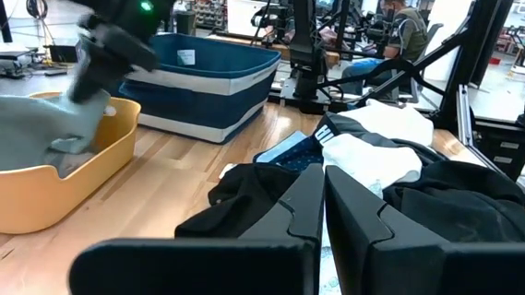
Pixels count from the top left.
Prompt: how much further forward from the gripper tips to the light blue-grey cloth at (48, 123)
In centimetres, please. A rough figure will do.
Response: 22

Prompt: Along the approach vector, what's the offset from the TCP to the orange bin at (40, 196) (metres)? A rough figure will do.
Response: 0.15

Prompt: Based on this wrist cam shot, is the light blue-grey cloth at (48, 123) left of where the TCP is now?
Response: yes

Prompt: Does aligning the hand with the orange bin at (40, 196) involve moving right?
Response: no

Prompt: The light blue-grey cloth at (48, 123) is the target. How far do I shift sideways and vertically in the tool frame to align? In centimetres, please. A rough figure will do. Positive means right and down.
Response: (-29, 5)

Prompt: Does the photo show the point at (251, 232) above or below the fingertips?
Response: below

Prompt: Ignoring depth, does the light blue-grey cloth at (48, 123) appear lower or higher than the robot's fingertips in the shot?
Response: higher

